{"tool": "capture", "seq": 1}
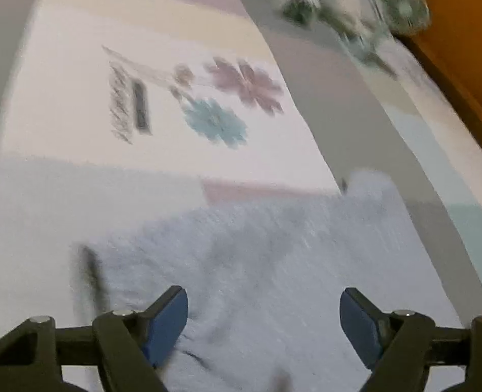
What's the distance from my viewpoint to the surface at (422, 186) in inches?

The depth is 21.0 inches.

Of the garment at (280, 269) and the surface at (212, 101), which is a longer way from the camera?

Probably the surface at (212, 101).

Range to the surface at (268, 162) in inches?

About 15.2 inches.

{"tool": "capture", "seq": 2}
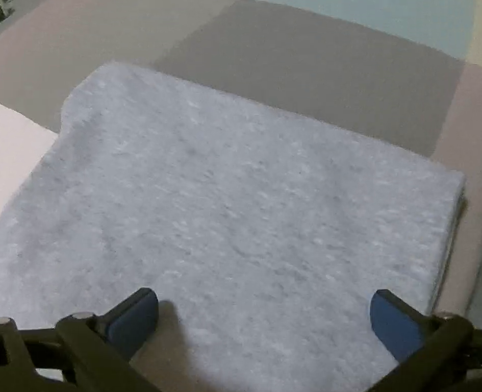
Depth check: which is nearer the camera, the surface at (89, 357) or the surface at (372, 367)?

Closer: the surface at (89, 357)

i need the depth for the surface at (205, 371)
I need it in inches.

About 6.1 inches.

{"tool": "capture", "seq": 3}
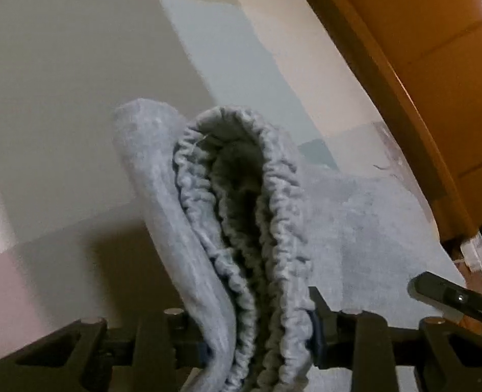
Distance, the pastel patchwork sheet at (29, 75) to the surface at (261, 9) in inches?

I'd say 17.3 inches.

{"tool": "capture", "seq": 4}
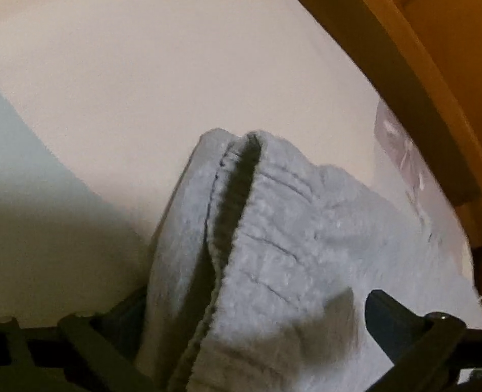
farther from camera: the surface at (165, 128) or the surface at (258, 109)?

The surface at (258, 109), it's more distant.

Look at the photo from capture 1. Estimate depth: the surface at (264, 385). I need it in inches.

Estimated at 7.8 inches.

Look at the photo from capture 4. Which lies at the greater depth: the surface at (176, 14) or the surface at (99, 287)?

That's the surface at (176, 14).

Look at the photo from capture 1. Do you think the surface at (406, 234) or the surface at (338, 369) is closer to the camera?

The surface at (338, 369) is closer.

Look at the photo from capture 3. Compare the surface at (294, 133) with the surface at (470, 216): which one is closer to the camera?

It's the surface at (294, 133).

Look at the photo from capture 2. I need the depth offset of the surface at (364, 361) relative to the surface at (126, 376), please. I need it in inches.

That's about 3.0 inches.

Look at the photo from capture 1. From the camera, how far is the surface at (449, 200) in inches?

Looks like 22.1 inches.

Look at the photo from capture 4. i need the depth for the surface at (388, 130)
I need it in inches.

Depth: 15.0 inches.

